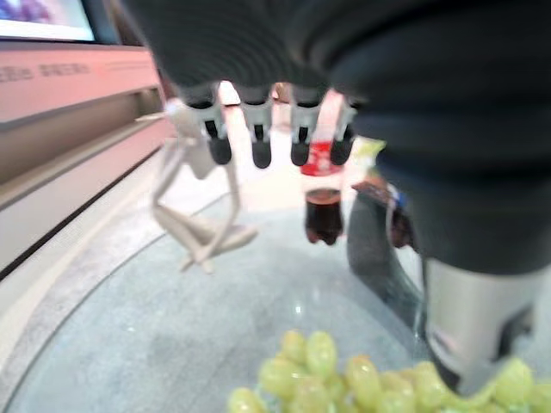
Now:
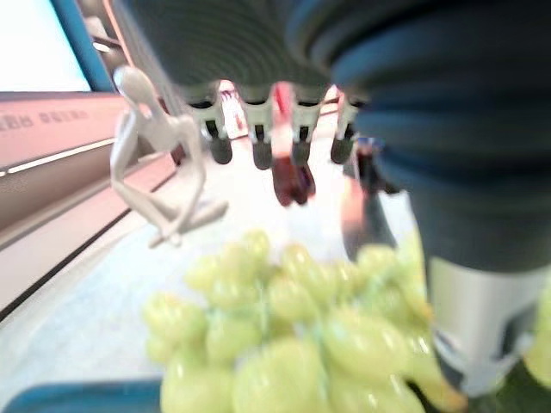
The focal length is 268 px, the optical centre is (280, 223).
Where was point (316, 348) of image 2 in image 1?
out of view
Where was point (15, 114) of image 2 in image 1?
[15, 65]
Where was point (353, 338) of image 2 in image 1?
out of view
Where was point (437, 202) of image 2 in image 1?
on the gripper
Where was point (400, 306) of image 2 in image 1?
out of view
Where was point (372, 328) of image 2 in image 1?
out of view
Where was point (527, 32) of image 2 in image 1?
on the gripper
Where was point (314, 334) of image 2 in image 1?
out of view
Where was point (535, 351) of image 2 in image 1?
out of view
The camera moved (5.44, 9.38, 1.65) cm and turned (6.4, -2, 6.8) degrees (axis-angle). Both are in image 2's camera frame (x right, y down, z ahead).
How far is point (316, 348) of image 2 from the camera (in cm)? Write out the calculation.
In image 1: out of view, so can't triangulate
Estimated depth ~ 10.3 cm
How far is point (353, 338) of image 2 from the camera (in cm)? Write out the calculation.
In image 1: out of view, so can't triangulate
Estimated depth ~ 10.2 cm
